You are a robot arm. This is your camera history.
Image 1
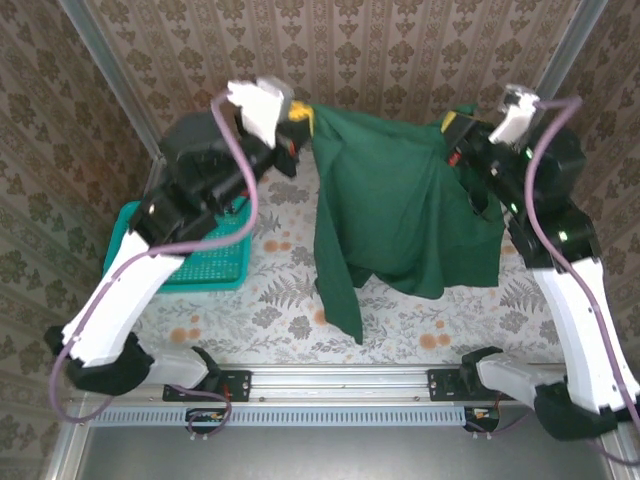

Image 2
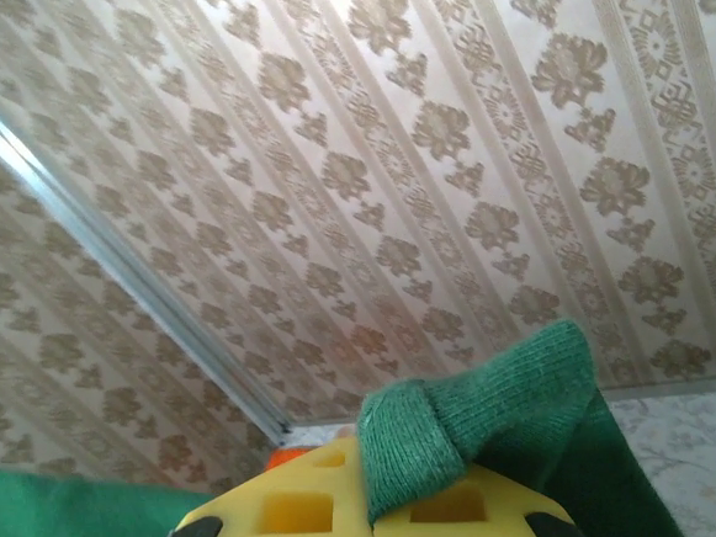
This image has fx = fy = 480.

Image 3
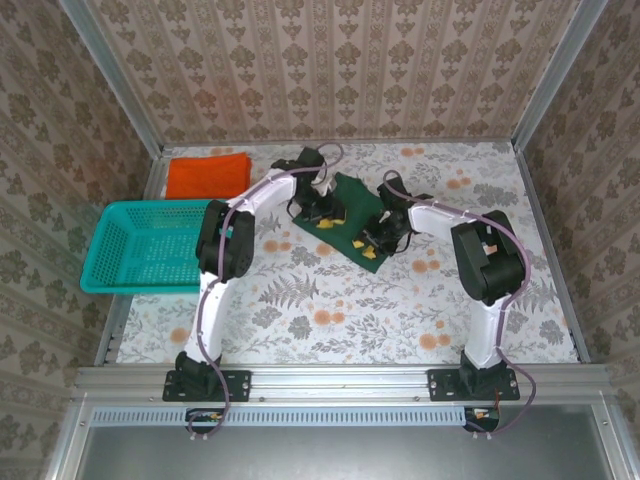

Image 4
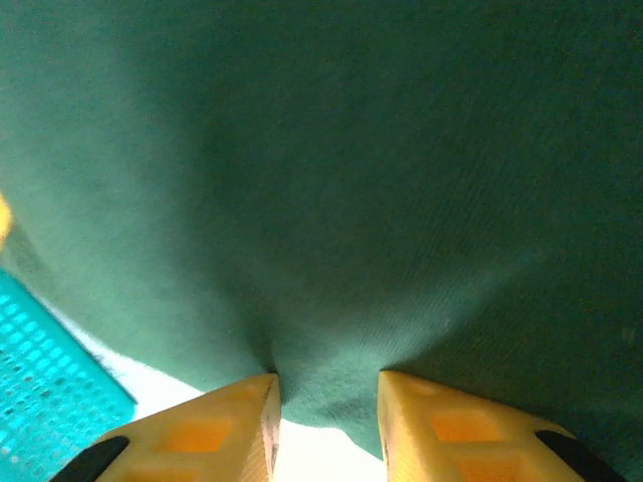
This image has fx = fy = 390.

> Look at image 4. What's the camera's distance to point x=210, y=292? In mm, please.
99
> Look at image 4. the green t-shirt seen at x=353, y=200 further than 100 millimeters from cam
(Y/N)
N
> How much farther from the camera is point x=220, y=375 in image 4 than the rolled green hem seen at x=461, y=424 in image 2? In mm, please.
47
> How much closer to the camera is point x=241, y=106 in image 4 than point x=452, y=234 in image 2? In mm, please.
547
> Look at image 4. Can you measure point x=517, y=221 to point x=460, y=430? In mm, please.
40
